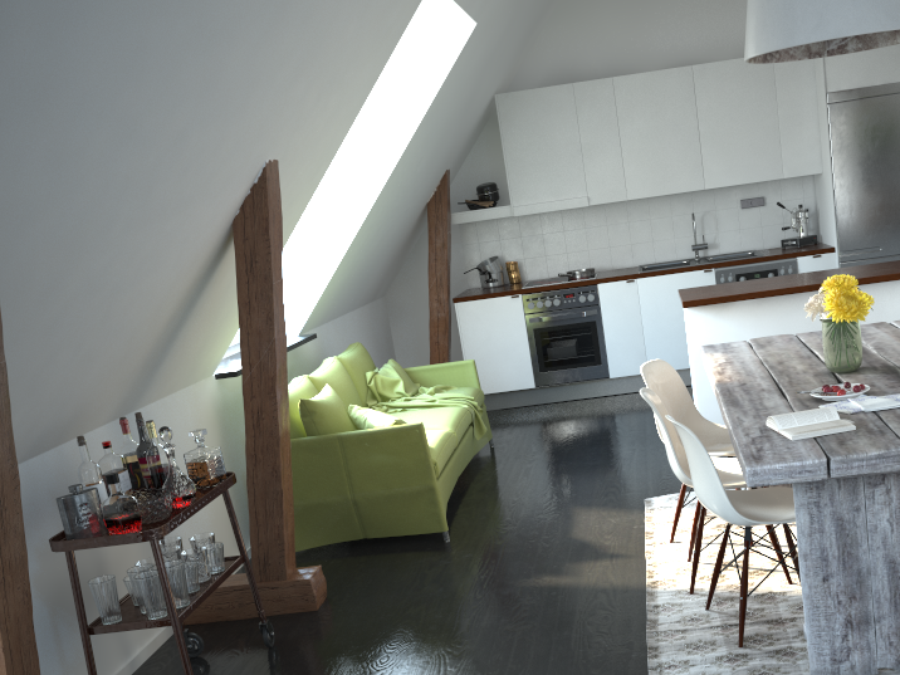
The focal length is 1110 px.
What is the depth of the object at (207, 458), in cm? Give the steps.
Edge pixels: (197, 429), (209, 485)
Real size ≈ 21.6 cm
Apparent size = √((209 − 197)² + (485 − 429)²) = 57 px
Distance from the camera = focal length × real size ÷ apparent size = 1110 × 21.6 ÷ 57 = 420.6 cm
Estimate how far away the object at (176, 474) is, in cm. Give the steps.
Edge pixels: (159, 429), (189, 503)
Real size ≈ 28.1 cm
Apparent size = √((189 − 159)² + (503 − 429)²) = 80 px
Distance from the camera = focal length × real size ÷ apparent size = 1110 × 28.1 ÷ 80 = 389.9 cm
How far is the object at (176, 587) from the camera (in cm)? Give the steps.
Edge pixels: (175, 559), (180, 609)
Real size ≈ 17.2 cm
Apparent size = √((180 − 175)² + (609 − 559)²) = 50 px
Distance from the camera = focal length × real size ÷ apparent size = 1110 × 17.2 ÷ 50 = 381.8 cm
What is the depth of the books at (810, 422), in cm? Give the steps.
Edge pixels: (765, 423), (855, 428)
Real size ≈ 28.0 cm
Apparent size = √((855 − 765)² + (428 − 423)²) = 90 px
Distance from the camera = focal length × real size ÷ apparent size = 1110 × 28.0 ÷ 90 = 345.3 cm
